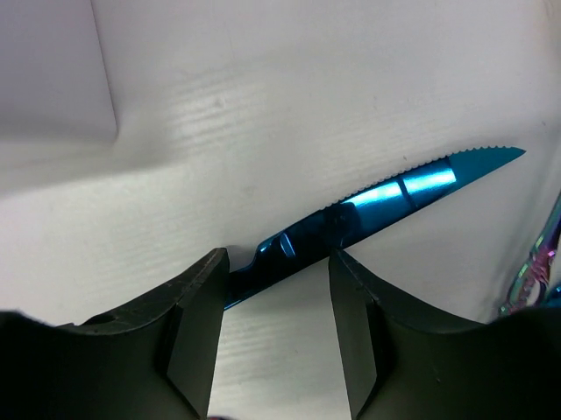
What lateral offset separates the blue knife from the gripper's fingertips?
(A) right by 36 mm
(B) left by 36 mm
(A)
How much left-right adjustment before the fingers are lined up with the iridescent ornate handle?
(A) right by 106 mm
(B) left by 106 mm
(A)
How far is it, along the gripper's heading, from the fingertips to the blue knife, in millimetres?
13 mm
Work out how far the iridescent ornate handle is from the camera's viewpoint.
(A) 66 mm
(B) 143 mm
(B)
